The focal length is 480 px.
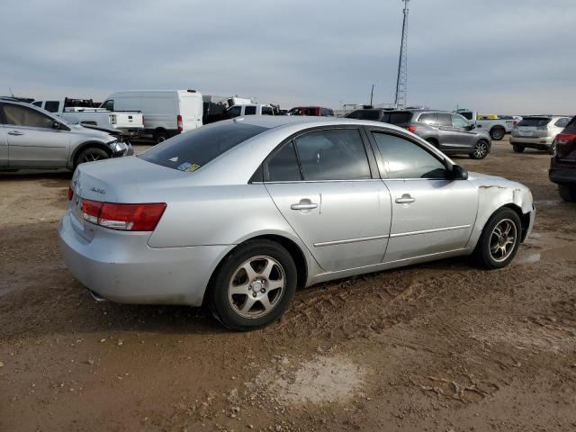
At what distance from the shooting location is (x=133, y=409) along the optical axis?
252cm

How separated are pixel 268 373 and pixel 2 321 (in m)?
2.01

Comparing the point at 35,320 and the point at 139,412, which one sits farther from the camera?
the point at 35,320

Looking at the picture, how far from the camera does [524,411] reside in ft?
8.48

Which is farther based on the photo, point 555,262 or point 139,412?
point 555,262

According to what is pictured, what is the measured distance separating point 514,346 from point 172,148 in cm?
289

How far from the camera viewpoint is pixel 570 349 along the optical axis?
3.23m

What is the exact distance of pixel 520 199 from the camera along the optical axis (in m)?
4.79

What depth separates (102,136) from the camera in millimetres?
9844

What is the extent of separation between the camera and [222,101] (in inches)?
1231

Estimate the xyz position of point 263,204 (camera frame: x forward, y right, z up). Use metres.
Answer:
(3.20, -0.16, 0.07)

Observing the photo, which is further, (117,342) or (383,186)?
(383,186)

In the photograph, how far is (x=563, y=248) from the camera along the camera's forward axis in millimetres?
5637

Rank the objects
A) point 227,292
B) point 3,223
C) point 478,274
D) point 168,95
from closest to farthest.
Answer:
point 227,292
point 478,274
point 3,223
point 168,95

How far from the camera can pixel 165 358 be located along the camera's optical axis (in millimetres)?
3014

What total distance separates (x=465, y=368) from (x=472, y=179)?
2.06 m

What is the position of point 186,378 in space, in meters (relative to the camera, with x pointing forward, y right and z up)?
(2.81, -0.59, -0.95)

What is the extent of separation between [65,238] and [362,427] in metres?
2.29

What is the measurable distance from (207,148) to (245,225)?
77cm

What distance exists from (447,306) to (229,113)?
21878 millimetres

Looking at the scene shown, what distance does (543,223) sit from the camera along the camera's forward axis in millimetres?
6941

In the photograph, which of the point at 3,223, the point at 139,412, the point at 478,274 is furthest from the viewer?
the point at 3,223

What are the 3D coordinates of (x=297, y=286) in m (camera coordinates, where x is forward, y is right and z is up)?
(3.76, 0.07, -0.55)
